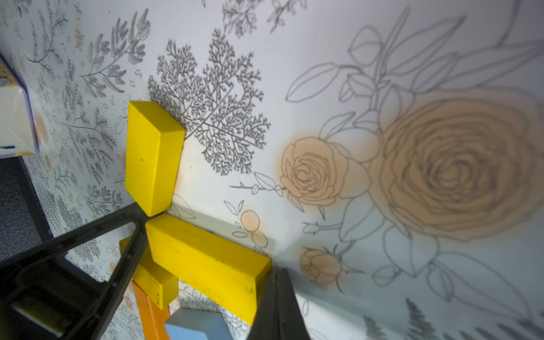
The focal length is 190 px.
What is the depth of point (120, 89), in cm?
13.3
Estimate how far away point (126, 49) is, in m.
0.12
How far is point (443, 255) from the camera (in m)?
0.06
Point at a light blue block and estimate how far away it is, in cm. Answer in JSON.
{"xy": [189, 325], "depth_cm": 13.7}
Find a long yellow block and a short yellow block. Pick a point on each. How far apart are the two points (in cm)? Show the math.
Long yellow block: pixel (225, 271), depth ≈ 9.6 cm
Short yellow block: pixel (155, 135), depth ≈ 9.9 cm
Offset across the image ≈ 7.4 cm
Depth offset = 9.9 − 9.6 = 0.3 cm
Distance = √(offset across the image² + depth offset²) = √(7.4² + 0.3²) = 7.4 cm
